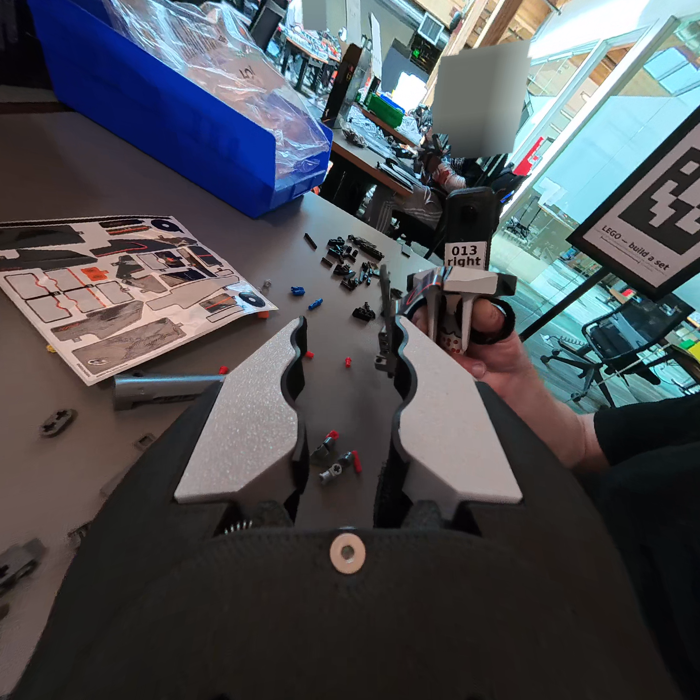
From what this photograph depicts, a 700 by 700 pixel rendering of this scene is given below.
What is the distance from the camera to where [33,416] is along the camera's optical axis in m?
0.150

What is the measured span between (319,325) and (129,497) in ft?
0.821

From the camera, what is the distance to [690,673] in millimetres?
216

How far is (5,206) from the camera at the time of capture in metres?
0.222

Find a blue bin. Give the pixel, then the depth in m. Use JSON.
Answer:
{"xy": [159, 109], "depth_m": 0.321}

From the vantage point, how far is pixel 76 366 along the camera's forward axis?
16.7 centimetres

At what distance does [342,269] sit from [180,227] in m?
0.187

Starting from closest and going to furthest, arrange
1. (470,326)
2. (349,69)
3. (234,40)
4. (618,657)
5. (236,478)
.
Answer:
1. (618,657)
2. (236,478)
3. (470,326)
4. (234,40)
5. (349,69)

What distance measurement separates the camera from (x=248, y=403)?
84mm

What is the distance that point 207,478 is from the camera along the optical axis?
2.56 inches

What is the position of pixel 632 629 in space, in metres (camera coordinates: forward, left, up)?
(0.044, -0.043, -0.042)

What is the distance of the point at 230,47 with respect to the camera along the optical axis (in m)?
0.382

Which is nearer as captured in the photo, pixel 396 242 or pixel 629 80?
pixel 396 242

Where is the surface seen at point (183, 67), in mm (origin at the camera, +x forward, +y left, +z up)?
(347, 196, 333)

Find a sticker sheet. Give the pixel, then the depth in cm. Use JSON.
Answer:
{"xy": [113, 288], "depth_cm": 21.4}

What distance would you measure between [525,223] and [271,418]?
4.453 meters

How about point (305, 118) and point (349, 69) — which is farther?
point (349, 69)

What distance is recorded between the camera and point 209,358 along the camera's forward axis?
22.0cm

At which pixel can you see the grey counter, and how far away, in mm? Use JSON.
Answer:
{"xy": [76, 170], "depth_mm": 284}

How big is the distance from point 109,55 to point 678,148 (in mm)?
975
